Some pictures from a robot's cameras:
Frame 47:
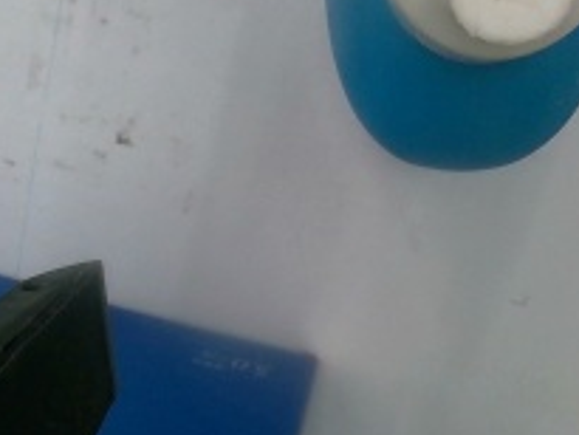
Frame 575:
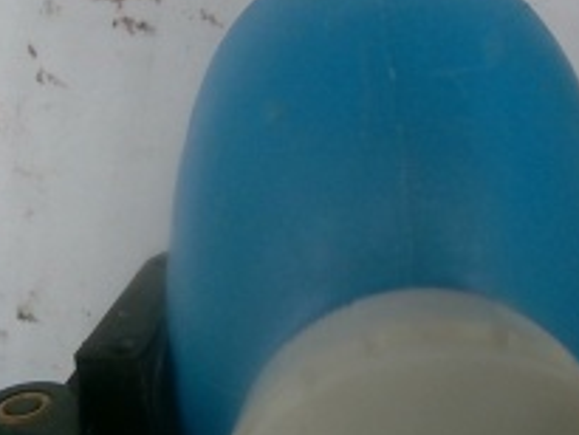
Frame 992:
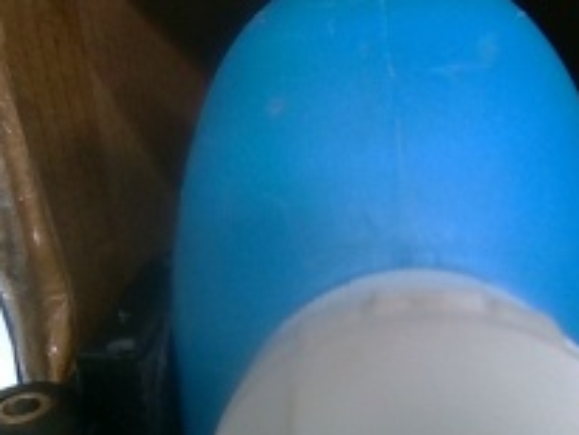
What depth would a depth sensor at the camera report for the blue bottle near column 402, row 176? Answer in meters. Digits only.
0.072
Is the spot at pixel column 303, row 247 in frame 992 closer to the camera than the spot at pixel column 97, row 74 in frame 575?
yes
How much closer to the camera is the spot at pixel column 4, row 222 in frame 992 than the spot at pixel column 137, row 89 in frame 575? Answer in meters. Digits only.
0.155
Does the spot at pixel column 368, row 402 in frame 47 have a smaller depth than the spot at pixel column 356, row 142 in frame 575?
no
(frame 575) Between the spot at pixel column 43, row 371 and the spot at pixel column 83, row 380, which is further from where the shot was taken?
spot at pixel column 43, row 371
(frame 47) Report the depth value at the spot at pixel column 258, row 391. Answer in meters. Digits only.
0.251
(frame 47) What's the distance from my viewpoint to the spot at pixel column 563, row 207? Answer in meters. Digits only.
0.267
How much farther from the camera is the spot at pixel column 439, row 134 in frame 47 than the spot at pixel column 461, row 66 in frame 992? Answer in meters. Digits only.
0.033
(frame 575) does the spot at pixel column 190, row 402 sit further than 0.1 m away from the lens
no
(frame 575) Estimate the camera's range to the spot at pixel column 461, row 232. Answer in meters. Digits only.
0.069
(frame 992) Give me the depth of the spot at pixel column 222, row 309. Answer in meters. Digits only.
0.076
